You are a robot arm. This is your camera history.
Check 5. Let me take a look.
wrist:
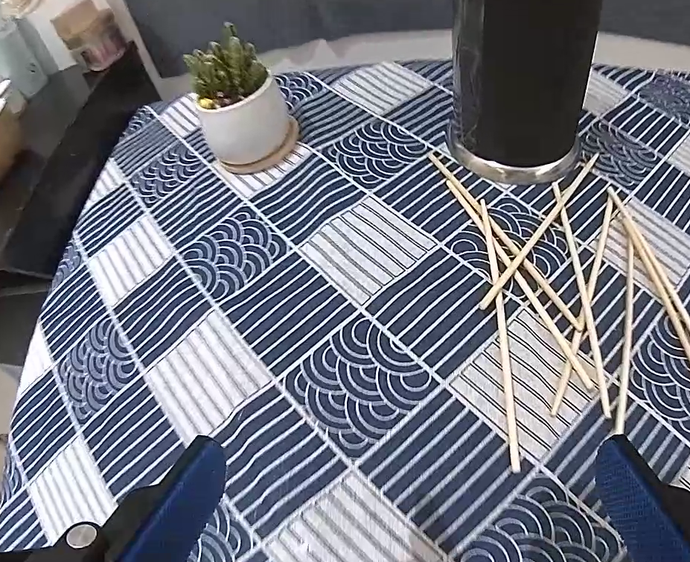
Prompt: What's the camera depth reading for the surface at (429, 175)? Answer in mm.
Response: 365 mm

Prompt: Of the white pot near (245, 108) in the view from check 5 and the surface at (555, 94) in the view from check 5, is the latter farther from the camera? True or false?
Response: False

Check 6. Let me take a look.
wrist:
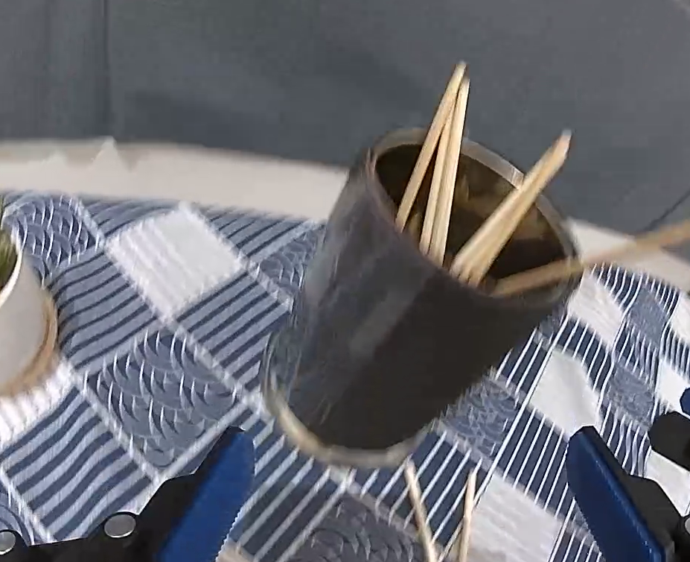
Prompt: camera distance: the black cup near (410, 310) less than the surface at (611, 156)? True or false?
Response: True

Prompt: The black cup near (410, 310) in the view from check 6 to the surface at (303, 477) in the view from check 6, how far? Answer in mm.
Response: 138 mm

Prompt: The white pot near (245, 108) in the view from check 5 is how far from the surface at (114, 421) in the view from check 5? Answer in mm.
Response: 259 mm

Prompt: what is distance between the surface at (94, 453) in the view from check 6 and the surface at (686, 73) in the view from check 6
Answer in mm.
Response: 602 mm

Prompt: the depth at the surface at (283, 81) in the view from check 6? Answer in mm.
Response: 345 mm

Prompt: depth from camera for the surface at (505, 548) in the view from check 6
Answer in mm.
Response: 249 mm

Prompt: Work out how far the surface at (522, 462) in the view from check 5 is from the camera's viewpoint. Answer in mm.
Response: 232 mm

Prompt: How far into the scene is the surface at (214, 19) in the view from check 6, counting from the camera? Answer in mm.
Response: 291 mm

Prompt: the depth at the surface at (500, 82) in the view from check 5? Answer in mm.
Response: 280 mm

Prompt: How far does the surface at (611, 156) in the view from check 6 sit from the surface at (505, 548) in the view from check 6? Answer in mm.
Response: 430 mm

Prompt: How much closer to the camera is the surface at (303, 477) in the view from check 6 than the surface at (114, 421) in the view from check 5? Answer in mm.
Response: 51 mm

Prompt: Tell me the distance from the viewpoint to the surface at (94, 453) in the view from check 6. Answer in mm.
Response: 212 mm

